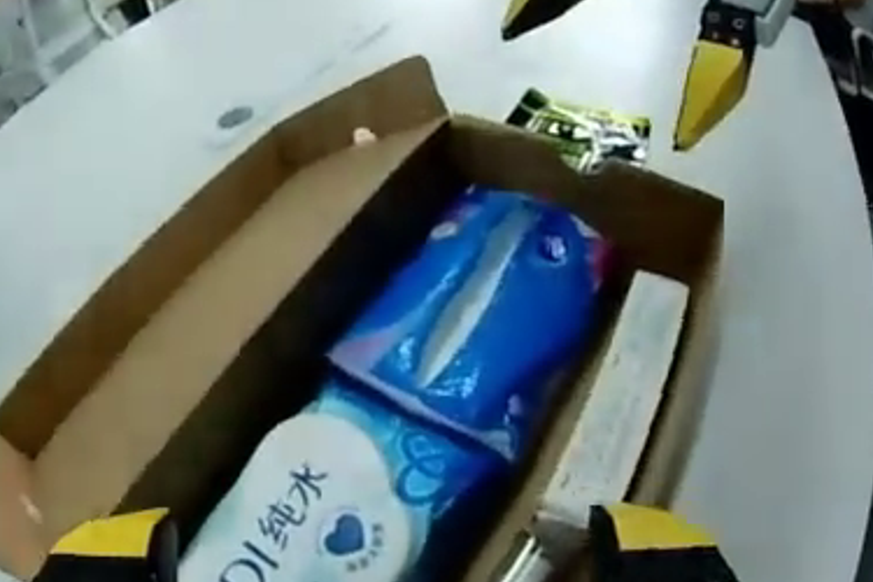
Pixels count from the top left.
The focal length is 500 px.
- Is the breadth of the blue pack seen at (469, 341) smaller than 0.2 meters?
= yes
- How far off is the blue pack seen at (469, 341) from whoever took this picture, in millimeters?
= 206
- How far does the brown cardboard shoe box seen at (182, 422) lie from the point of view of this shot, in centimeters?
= 16.8
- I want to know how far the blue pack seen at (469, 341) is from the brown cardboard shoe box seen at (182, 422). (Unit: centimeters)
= 12.0
